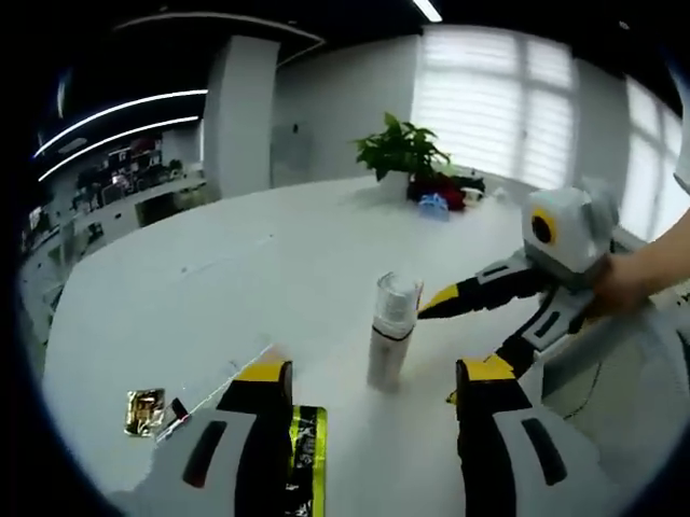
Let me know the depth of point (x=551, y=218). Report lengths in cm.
11.9 centimetres
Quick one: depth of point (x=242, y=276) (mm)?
362 millimetres
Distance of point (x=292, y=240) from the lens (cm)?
50.3 centimetres
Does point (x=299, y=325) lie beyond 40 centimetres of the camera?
no
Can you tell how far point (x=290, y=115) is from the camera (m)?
2.661 metres
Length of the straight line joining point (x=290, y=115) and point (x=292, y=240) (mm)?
3168 millimetres
